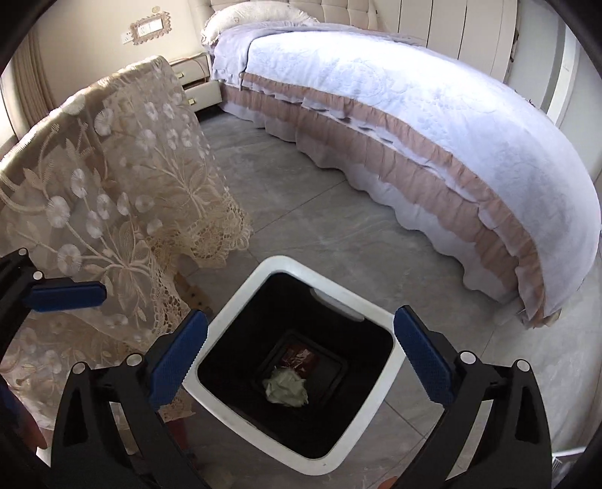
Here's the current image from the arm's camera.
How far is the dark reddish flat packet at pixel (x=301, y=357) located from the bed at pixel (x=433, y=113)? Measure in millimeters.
Approx. 588 mm
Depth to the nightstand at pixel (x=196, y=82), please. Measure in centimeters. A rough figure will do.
Approx. 102 cm
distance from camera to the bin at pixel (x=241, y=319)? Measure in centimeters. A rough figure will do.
Approx. 27 cm
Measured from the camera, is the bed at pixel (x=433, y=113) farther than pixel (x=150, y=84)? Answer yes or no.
Yes
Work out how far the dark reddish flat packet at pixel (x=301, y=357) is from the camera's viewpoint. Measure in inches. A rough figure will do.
Approx. 17 in
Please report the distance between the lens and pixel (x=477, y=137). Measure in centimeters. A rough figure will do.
Approx. 32 cm
